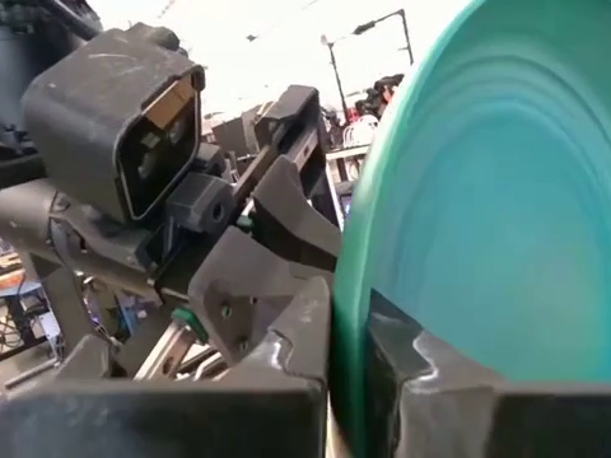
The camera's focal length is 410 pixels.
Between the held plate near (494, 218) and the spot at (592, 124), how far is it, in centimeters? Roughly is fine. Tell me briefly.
roughly 7 cm
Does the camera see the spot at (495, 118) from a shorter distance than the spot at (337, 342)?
No
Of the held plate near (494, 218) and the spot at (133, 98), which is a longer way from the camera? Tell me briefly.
Farther: the held plate near (494, 218)
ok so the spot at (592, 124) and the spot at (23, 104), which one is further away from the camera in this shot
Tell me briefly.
Farther: the spot at (592, 124)
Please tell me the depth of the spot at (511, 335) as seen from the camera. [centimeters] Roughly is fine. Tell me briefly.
16 cm or so.
